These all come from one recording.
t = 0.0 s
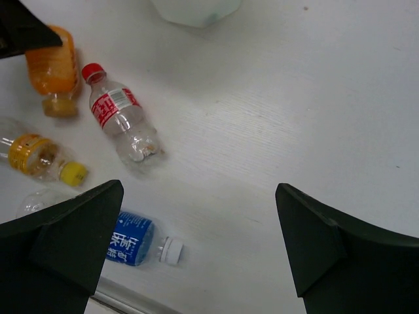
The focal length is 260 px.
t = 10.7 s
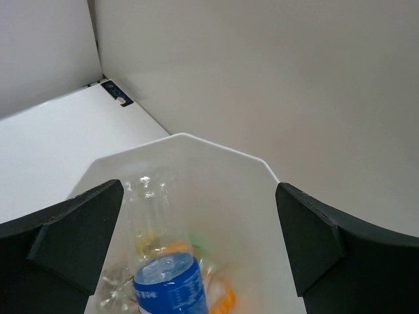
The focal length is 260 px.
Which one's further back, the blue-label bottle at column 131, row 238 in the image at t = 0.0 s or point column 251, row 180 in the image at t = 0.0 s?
Probably point column 251, row 180 in the image at t = 0.0 s.
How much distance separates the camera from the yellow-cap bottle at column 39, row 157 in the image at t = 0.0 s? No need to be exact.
Maybe 0.35 m.
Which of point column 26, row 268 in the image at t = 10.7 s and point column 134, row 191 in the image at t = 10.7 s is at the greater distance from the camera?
Point column 134, row 191 in the image at t = 10.7 s sits farther back.
